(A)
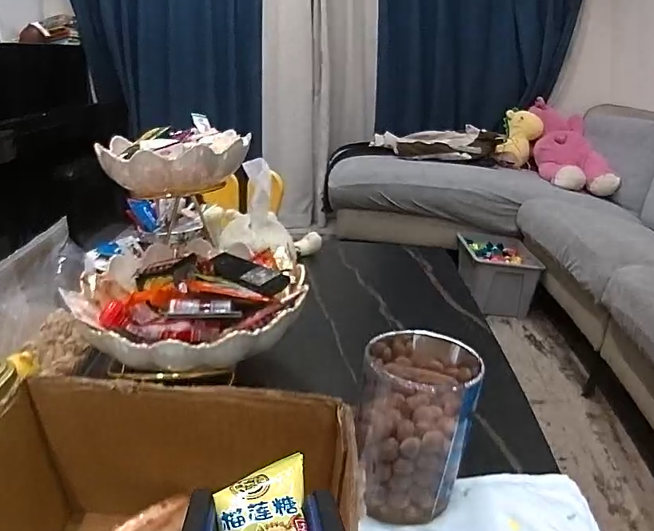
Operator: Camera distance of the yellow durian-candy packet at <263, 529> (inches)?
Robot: 4
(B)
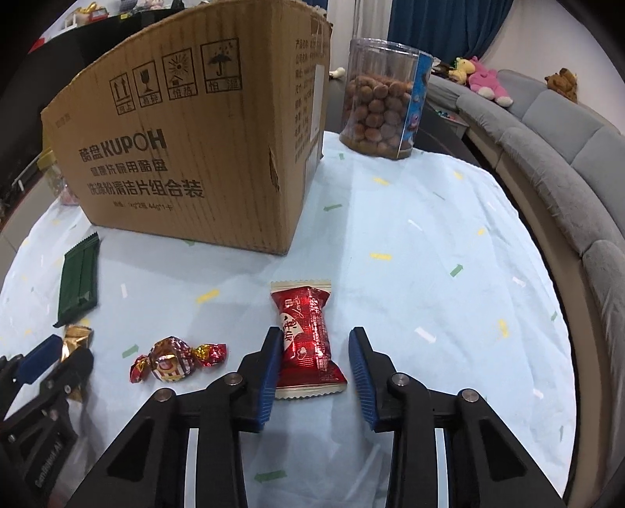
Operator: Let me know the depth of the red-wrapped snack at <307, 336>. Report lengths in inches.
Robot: 4
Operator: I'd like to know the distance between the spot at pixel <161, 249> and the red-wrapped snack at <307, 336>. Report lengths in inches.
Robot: 5
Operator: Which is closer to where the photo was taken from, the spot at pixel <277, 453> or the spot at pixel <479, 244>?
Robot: spot at pixel <277, 453>
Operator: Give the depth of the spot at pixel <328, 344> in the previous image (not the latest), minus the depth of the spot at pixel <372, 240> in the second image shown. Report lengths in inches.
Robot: 20
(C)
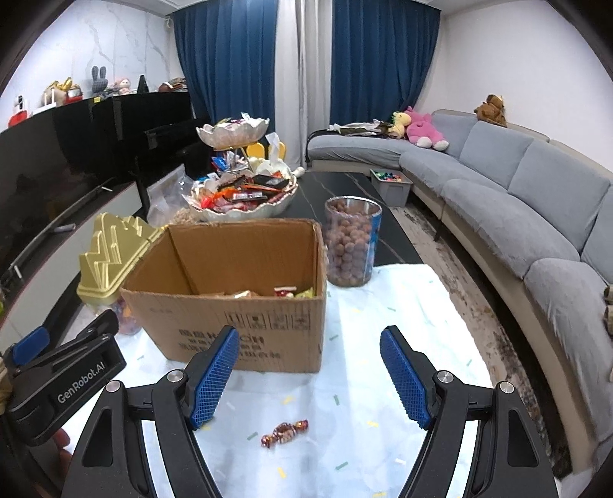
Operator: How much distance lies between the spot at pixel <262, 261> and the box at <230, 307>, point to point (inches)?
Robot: 6
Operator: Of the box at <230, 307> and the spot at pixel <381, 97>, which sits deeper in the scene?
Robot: spot at pixel <381, 97>
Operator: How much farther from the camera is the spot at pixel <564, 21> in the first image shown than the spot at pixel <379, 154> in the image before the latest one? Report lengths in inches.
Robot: 82
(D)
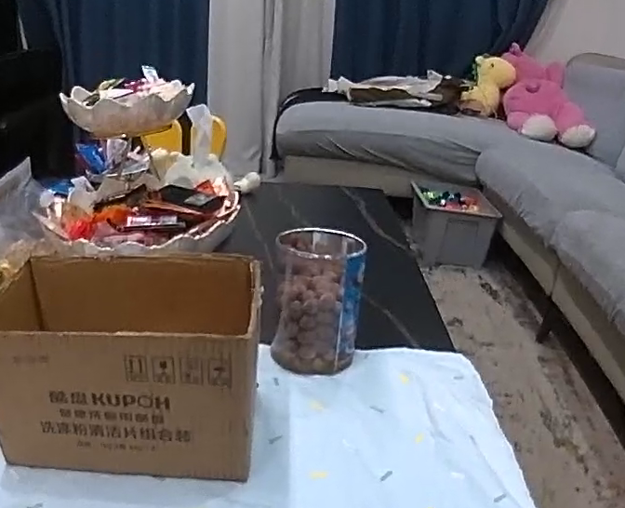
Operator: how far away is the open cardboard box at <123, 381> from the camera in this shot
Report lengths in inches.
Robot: 16
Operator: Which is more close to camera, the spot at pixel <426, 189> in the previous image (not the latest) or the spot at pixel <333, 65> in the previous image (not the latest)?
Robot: spot at pixel <426, 189> in the previous image (not the latest)
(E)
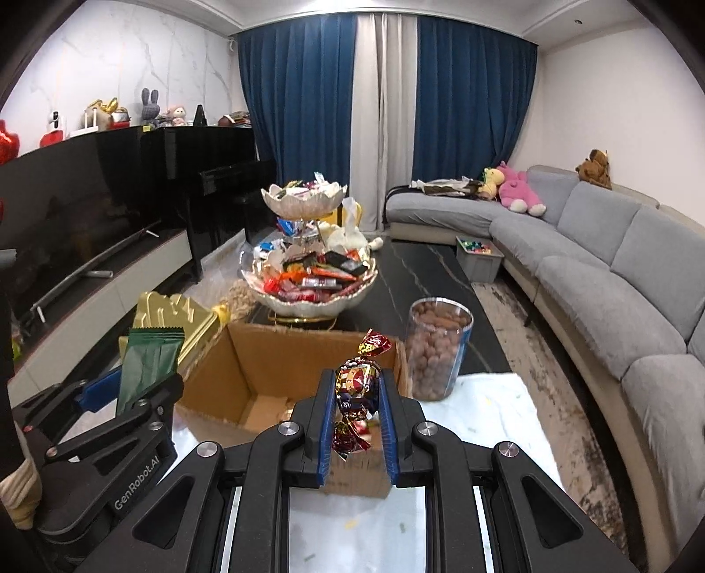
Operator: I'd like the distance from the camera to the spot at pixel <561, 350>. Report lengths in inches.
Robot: 42
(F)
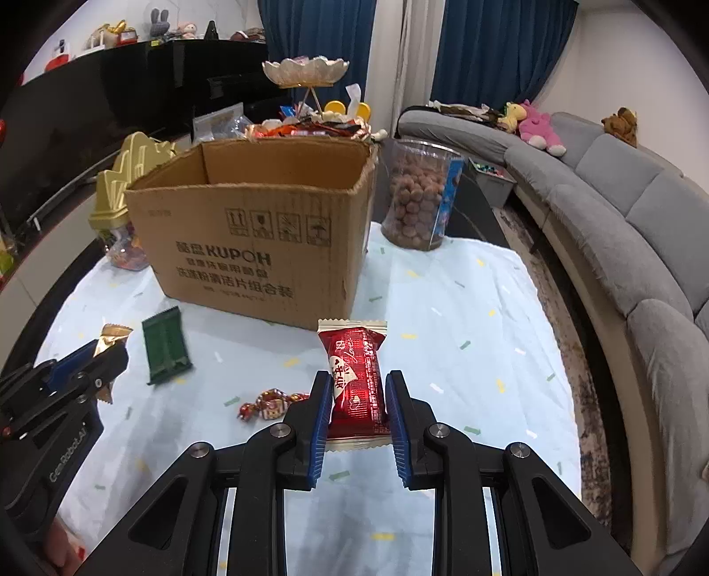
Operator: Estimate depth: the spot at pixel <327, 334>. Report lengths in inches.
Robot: 5
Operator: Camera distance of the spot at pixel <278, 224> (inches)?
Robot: 7
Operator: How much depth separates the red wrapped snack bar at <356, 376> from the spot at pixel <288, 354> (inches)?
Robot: 5
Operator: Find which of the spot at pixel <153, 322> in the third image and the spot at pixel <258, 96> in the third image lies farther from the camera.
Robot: spot at pixel <258, 96> in the third image
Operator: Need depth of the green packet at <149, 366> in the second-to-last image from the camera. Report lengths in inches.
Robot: 6
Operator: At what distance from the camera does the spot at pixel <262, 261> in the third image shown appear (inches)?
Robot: 14
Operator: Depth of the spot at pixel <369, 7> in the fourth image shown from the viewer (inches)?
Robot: 105
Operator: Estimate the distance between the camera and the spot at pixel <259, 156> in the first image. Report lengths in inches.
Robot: 99
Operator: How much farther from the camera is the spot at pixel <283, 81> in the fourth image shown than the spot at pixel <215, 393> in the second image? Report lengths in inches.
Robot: 107
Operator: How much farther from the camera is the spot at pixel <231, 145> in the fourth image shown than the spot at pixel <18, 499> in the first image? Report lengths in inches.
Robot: 99
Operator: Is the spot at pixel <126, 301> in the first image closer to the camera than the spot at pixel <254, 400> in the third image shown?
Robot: no
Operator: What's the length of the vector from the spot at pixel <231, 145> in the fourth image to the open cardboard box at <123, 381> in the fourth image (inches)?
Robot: 97
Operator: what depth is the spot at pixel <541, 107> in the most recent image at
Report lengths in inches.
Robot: 65
